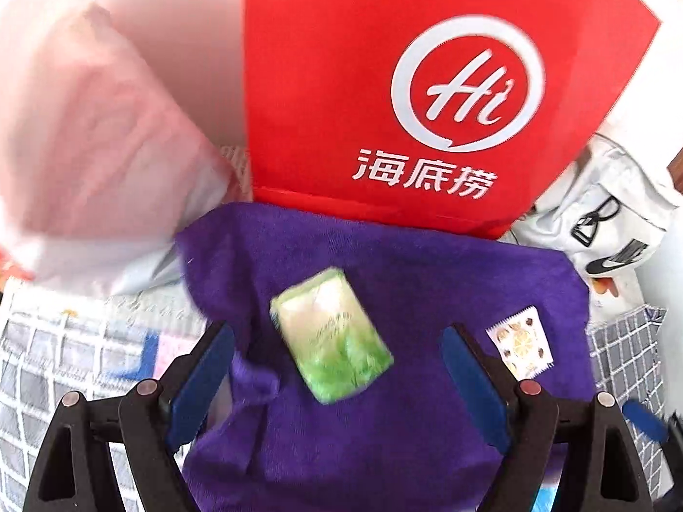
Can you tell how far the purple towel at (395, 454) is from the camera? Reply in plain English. About 6.6 inches.
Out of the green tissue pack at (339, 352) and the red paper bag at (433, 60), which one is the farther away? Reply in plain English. That would be the green tissue pack.
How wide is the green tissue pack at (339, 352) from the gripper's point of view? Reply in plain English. Approximately 2.1 inches.
